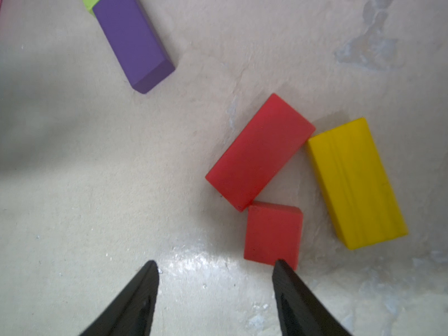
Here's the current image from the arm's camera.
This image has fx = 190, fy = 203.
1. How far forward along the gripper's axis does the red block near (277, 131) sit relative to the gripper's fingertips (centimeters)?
4 centimeters.
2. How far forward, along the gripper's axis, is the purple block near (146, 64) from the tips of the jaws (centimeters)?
7 centimeters.
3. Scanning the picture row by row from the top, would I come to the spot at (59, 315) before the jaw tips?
No.
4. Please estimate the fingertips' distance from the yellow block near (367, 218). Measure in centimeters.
8 centimeters.
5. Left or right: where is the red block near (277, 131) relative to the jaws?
Right.
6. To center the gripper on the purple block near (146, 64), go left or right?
Left.
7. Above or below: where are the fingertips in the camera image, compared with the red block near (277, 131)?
Below.
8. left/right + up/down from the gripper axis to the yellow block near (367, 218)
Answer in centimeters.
Right 8 centimeters; up 2 centimeters.
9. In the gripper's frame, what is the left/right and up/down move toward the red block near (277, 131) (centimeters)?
Right 3 centimeters; up 6 centimeters.
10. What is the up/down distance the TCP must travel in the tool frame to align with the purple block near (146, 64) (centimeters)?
Up 9 centimeters.
